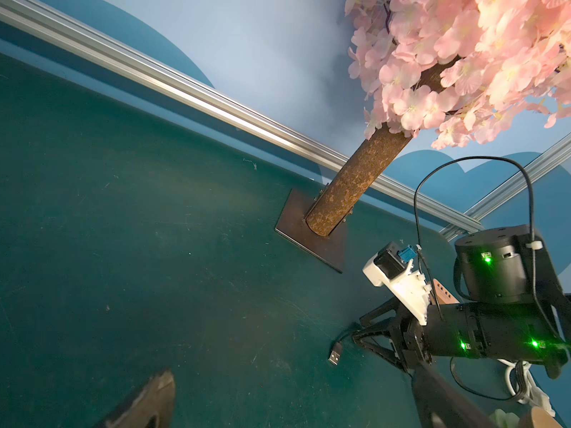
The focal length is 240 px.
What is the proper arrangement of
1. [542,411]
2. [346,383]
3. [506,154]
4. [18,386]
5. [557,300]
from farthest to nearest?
1. [506,154]
2. [542,411]
3. [346,383]
4. [557,300]
5. [18,386]

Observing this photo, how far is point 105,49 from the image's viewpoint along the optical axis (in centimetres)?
34.1

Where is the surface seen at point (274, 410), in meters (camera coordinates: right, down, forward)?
(-0.011, 0.188, 0.232)

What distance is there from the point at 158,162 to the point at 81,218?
13.1 centimetres

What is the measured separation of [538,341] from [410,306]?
0.334 ft

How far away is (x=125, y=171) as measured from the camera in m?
0.33

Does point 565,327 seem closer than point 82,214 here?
Yes

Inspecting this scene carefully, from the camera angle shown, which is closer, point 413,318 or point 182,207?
point 413,318

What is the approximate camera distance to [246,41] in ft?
1.25

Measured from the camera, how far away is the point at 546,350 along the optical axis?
19.1 centimetres

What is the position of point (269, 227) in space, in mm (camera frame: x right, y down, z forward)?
(-25, 22, 393)

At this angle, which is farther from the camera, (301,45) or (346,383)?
(301,45)

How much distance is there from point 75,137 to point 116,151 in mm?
45

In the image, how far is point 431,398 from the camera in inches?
2.88

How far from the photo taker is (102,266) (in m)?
0.24

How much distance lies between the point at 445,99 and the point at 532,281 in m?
0.19

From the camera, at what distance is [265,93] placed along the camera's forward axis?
0.43m

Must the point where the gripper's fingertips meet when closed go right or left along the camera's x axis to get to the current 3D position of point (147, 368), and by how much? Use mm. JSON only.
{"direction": "left", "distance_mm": 126}

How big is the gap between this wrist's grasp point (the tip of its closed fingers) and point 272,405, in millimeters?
192

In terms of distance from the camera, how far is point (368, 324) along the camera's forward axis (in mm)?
330

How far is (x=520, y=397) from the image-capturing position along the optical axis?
0.41 metres

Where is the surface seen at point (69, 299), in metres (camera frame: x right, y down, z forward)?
(-0.193, 0.072, 0.216)

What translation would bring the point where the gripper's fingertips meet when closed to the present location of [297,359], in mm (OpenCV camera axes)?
(12, 106, 185)

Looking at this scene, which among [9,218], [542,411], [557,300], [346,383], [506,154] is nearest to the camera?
[557,300]

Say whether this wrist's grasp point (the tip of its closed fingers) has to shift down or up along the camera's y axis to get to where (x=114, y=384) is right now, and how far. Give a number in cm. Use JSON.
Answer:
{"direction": "down", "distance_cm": 7.5}

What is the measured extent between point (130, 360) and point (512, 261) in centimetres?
35.0

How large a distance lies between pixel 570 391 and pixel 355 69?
0.77m
